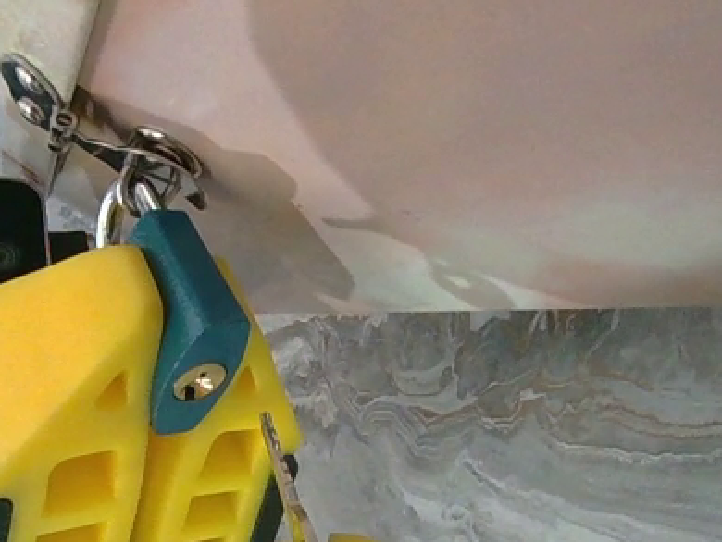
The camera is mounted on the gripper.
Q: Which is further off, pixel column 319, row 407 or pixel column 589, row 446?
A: Pixel column 319, row 407
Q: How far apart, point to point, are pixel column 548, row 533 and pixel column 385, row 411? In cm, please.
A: 10.4 cm
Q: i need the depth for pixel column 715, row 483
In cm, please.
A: 15.8 cm
